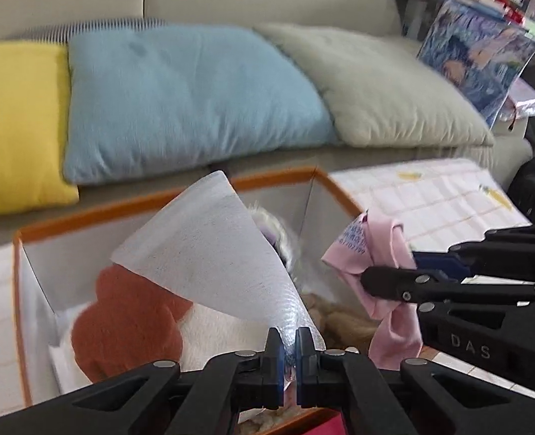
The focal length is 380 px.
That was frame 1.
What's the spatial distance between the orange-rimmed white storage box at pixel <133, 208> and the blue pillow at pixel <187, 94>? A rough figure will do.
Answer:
26 centimeters
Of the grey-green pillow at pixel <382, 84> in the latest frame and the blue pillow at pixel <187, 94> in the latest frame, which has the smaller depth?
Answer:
the blue pillow
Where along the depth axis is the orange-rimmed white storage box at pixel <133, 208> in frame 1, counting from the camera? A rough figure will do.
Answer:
30 centimeters
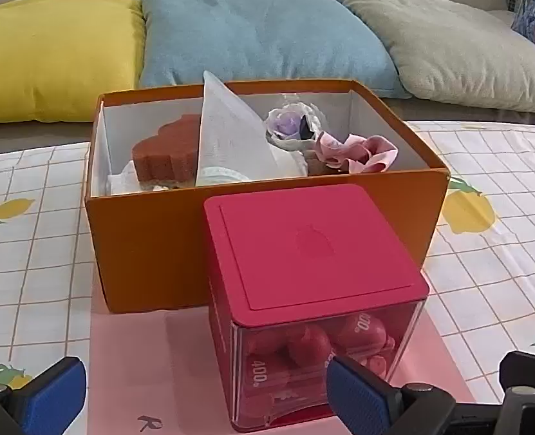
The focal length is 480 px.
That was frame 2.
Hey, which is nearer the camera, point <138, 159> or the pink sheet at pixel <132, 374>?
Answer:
the pink sheet at pixel <132, 374>
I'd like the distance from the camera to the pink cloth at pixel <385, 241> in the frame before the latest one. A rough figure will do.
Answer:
20 centimeters
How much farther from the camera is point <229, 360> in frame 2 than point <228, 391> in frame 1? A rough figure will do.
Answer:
20 centimeters
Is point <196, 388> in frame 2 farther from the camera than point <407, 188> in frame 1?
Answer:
no
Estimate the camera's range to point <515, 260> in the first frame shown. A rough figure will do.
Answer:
16 centimeters
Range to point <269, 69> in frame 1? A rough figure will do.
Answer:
59 centimeters
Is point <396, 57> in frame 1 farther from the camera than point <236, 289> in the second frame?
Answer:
yes
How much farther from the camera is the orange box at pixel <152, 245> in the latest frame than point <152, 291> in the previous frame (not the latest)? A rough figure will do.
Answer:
10 centimeters
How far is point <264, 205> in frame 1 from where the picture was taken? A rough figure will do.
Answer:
37 centimeters
